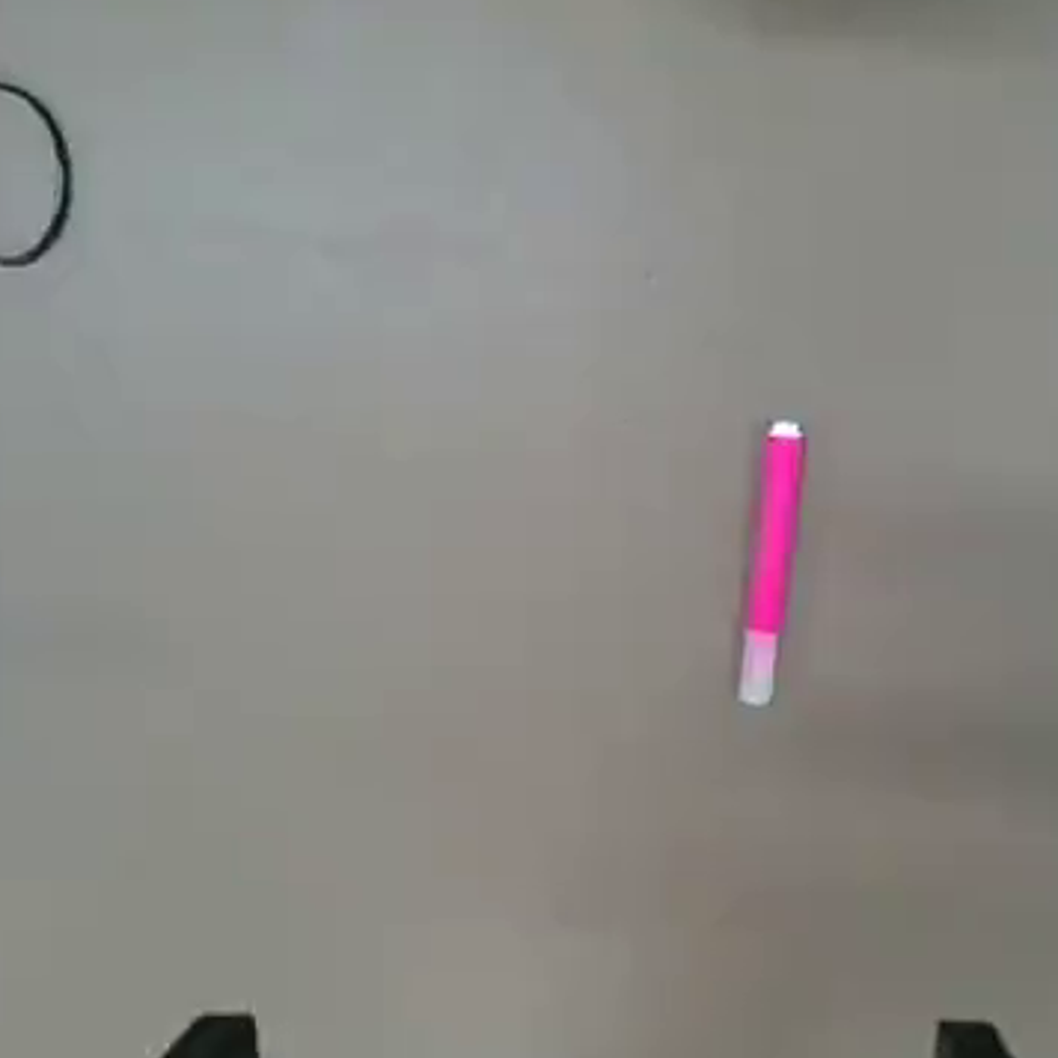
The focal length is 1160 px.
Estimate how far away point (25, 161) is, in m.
0.511
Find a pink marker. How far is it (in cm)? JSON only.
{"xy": [777, 566], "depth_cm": 53.6}
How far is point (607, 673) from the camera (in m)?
0.563
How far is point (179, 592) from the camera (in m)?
0.560
